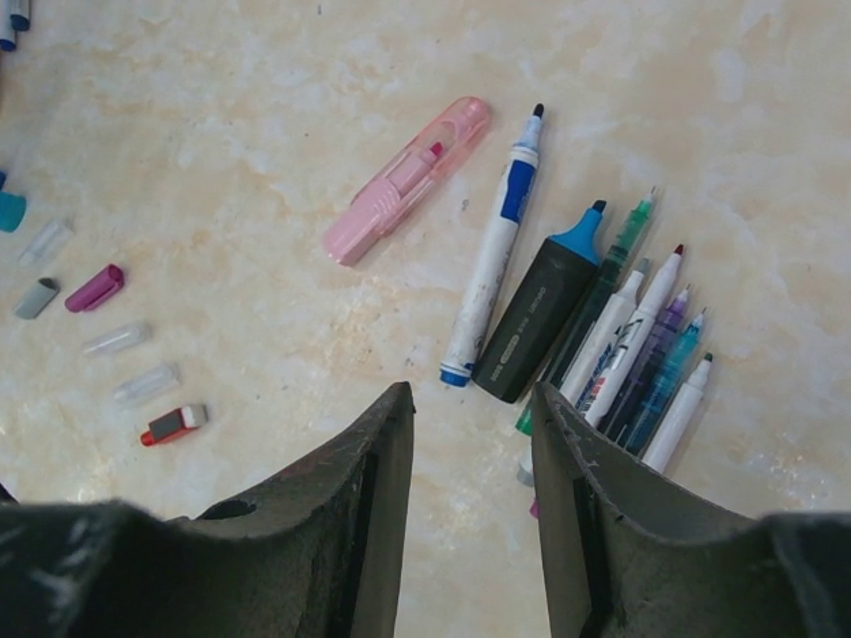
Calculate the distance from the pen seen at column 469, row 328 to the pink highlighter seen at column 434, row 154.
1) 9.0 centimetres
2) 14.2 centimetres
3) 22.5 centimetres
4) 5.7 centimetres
1
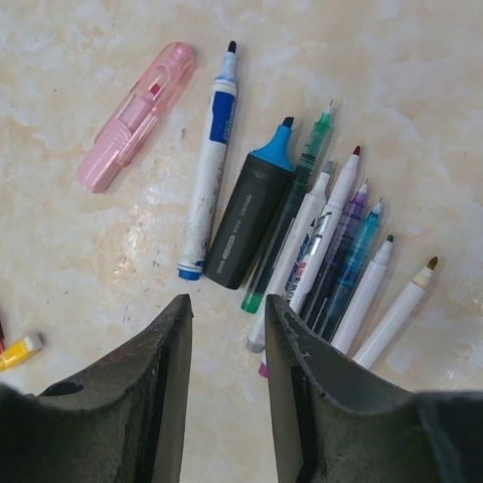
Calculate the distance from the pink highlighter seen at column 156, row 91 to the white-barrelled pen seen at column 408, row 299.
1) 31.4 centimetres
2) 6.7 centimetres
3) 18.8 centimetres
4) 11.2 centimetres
3
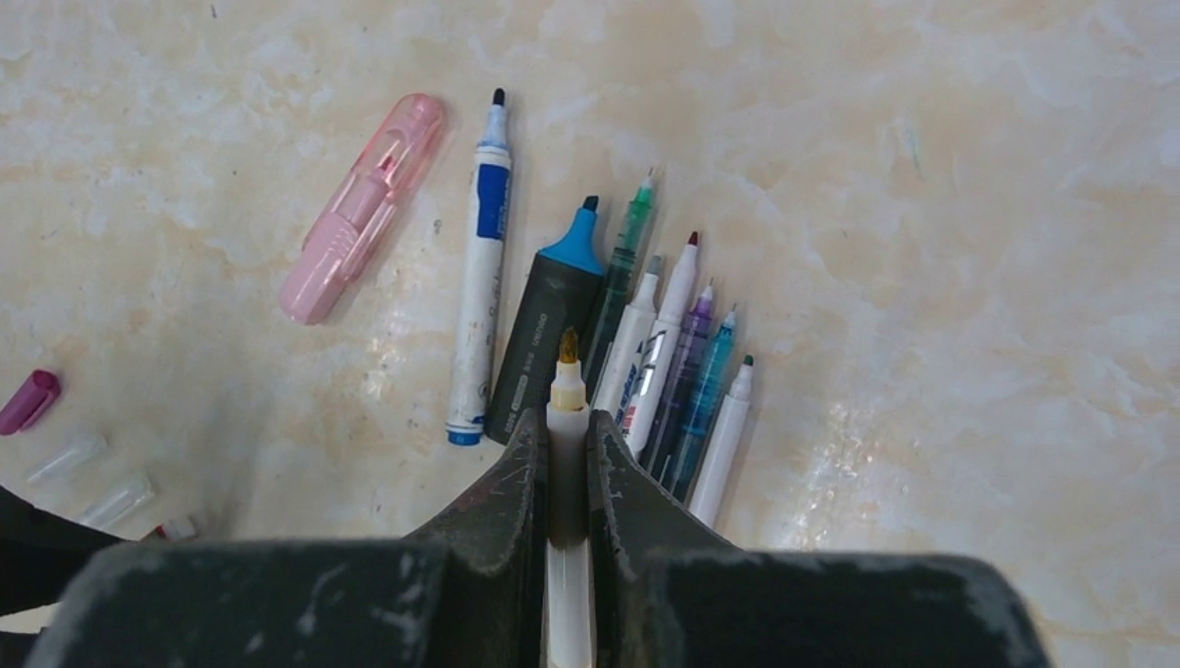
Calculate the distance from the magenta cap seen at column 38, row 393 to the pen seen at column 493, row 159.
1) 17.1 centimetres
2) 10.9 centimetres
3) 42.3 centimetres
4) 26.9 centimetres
4
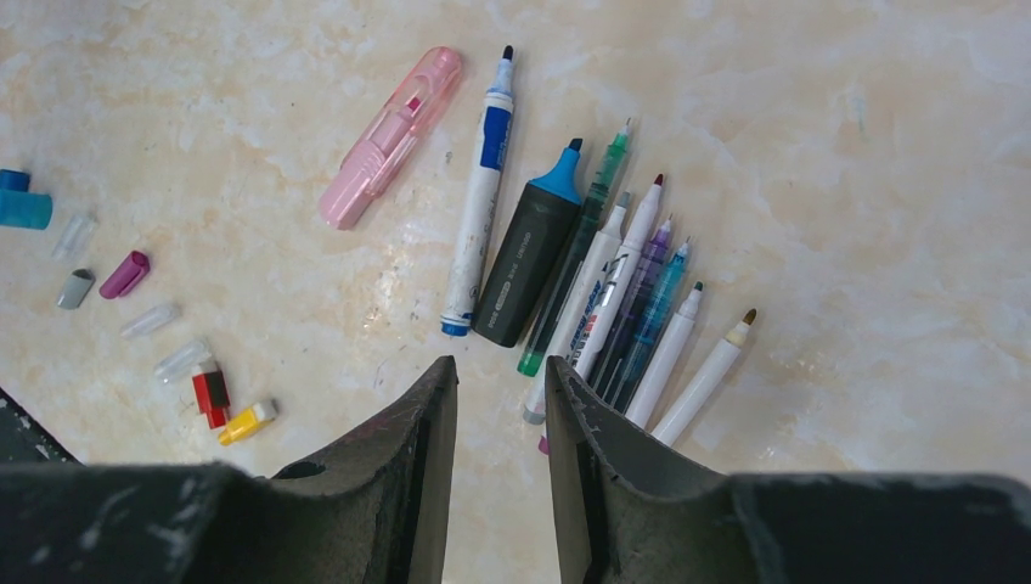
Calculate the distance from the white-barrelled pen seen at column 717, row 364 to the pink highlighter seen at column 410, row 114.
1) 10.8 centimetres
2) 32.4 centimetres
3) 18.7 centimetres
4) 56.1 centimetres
3
